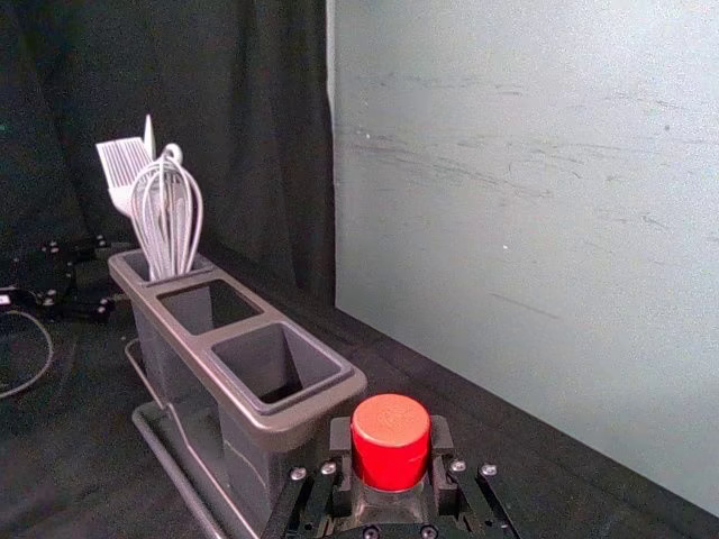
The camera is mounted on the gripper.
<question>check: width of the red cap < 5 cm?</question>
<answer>Yes</answer>
